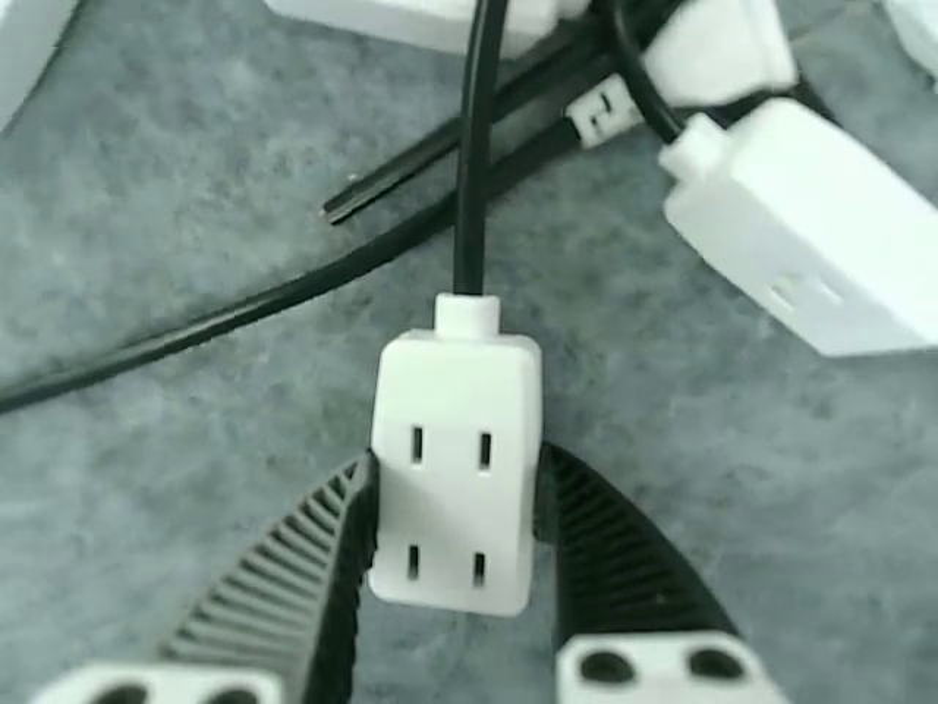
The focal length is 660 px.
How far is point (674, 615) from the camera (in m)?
0.083
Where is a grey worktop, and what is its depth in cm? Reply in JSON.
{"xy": [175, 483], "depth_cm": 13.5}
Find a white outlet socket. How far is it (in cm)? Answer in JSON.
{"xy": [450, 492], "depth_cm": 11.5}
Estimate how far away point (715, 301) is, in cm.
12.5
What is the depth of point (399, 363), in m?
0.115
